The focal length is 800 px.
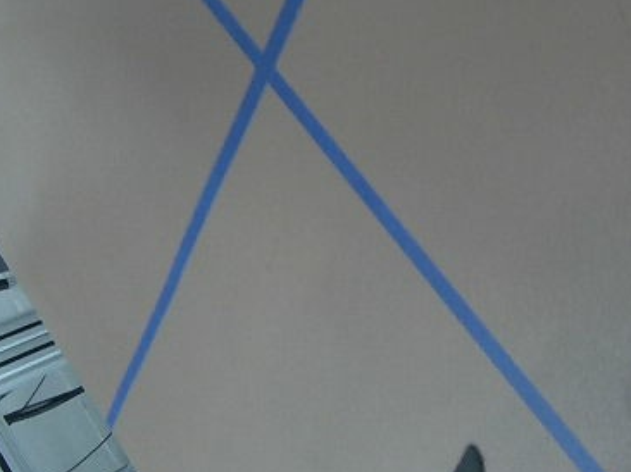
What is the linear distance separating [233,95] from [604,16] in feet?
0.702

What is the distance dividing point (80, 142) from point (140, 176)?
71mm

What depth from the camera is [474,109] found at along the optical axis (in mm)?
303

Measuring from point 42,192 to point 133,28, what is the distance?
21.5 centimetres

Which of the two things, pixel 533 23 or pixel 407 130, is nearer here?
pixel 533 23

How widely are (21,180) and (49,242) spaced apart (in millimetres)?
54

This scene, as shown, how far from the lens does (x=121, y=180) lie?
0.533 meters

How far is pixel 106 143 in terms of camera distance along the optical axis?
0.533 meters

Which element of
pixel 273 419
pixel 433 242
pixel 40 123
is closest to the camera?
pixel 433 242

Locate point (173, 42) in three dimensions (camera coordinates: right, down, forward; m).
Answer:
(-0.077, -0.105, 0.440)

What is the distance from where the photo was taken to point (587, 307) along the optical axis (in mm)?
294

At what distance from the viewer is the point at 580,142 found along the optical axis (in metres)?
0.273

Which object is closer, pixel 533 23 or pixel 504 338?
pixel 533 23

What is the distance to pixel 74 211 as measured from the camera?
601mm

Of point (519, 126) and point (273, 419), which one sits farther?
point (273, 419)

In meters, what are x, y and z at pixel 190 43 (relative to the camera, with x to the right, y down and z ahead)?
(-0.066, -0.102, 0.429)

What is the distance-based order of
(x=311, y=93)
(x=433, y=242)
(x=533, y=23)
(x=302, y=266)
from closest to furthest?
1. (x=533, y=23)
2. (x=433, y=242)
3. (x=311, y=93)
4. (x=302, y=266)

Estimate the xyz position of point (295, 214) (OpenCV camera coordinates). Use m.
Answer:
(-0.010, -0.011, 0.409)

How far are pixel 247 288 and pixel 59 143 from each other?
0.209 m

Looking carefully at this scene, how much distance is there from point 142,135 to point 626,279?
31.8 centimetres

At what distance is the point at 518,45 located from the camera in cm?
28.0

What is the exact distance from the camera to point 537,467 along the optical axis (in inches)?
13.37

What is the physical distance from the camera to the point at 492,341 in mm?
335
